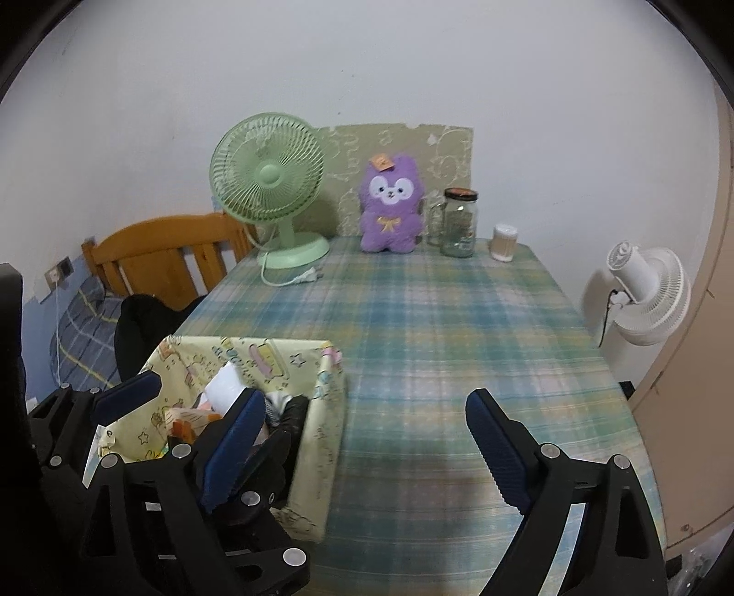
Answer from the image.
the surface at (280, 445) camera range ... 115 millimetres
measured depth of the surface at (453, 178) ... 577 millimetres
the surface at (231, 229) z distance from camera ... 676 millimetres
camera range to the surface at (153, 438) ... 202 millimetres
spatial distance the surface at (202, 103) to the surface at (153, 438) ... 765 millimetres
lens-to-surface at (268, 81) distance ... 463 millimetres
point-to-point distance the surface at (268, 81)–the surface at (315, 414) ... 705 millimetres
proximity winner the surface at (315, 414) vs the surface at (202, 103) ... the surface at (315, 414)
